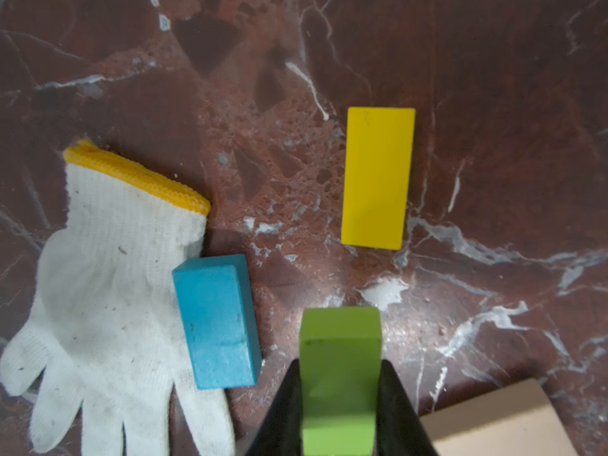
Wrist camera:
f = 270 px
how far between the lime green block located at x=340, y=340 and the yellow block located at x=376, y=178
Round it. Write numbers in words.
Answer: Five centimetres.
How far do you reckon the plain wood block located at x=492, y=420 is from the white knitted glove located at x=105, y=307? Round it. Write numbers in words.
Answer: Twenty centimetres.
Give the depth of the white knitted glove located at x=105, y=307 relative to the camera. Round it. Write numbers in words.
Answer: Fifteen centimetres.
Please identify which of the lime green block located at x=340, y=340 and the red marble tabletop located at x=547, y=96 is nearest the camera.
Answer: The lime green block.
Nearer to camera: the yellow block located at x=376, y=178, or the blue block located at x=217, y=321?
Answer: The yellow block.
